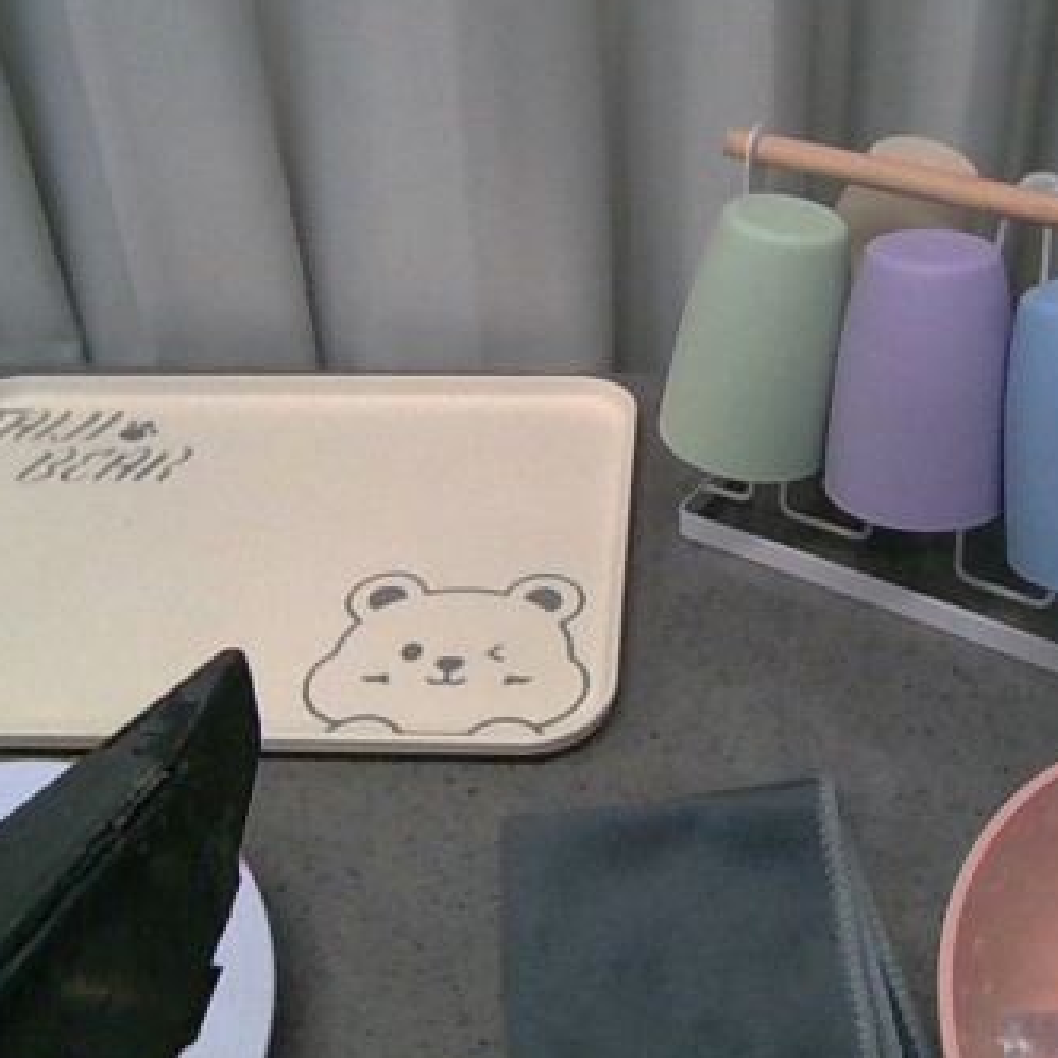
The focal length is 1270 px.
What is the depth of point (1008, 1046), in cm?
33.9
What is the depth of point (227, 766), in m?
0.09
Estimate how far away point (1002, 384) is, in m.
0.49
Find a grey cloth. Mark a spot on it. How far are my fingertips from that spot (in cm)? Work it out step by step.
Where the fingertips would meet: at (749, 683), depth ≈ 10.0 cm
Grey cloth: at (705, 989), depth ≈ 39.4 cm
Forward = object depth - fingertip depth = 39.4 - 10.0 = 29.4 cm
Right of the fingertips ≈ 1.0 cm
Down from the fingertips ≈ 16.2 cm
Distance = √(forward² + right² + down²) = √(29.4² + 1.0² + 16.2²) = 33.6 cm
